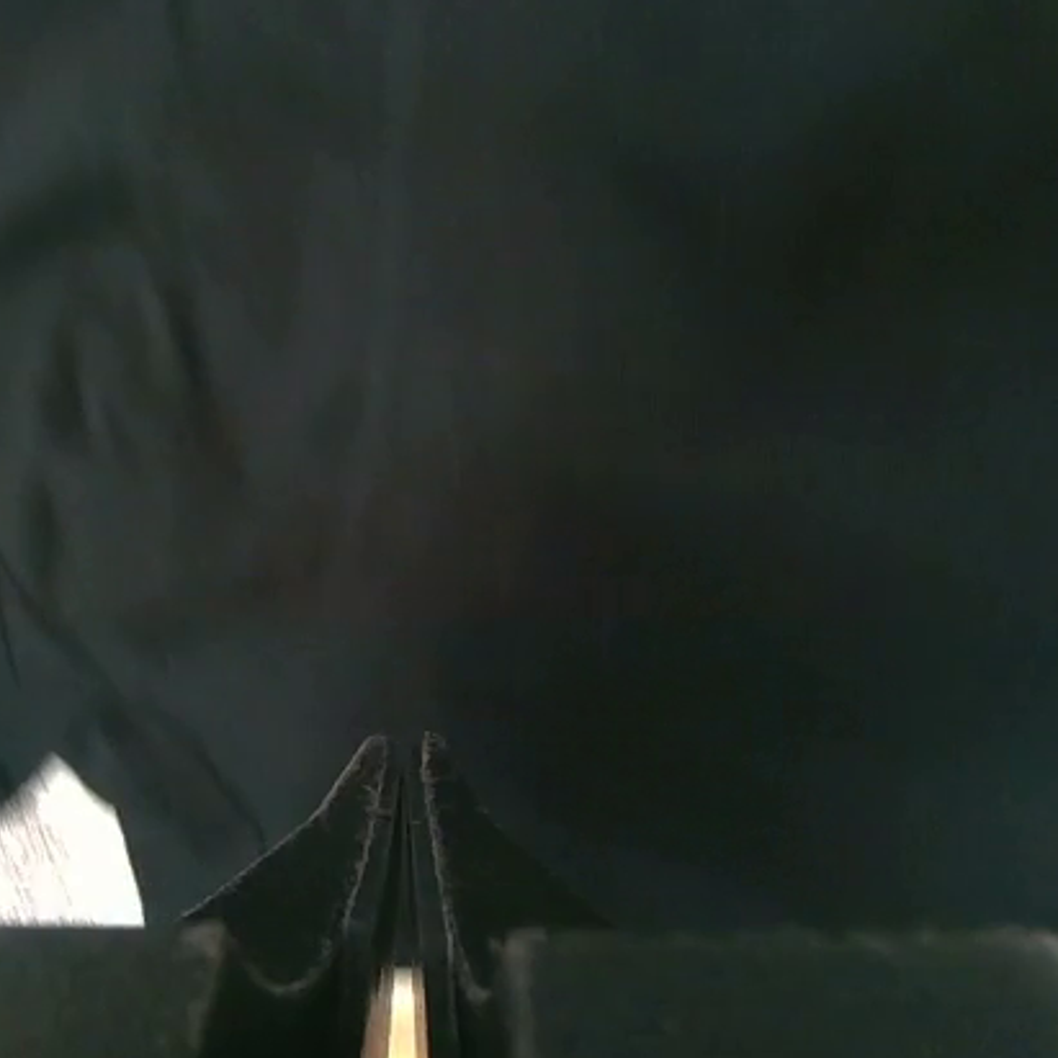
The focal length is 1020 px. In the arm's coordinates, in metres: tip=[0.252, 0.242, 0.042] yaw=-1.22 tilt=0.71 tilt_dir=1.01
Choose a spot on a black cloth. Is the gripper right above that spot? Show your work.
Black cloth: at (619, 387)
Going straight down, the gripper lands at: (449, 721)
Offset right in the image ≈ 0.024 m
Offset up in the image ≈ 0.054 m
Image right, in the arm's axes = (cos(yaw), sin(yaw)) = (cos(-1.22), sin(-1.22)) = (0.344, -0.939)
Image up, in the arm's axes = (-sin(yaw), cos(yaw)) = (0.939, 0.344)
Move = offset right × image right + offset up × image up = 0.024 × (0.344, -0.939) + 0.054 × (0.939, 0.344) = (0.059, -0.004) m
Target = tip + move = (0.252, 0.242) + (0.059, -0.004) = (0.311, 0.238) m
Distance to move = √(0.059² + (-0.004)²) = 0.059 m
Lined up (within 0.02 m)? 0.059 ≥ 0.02, so no
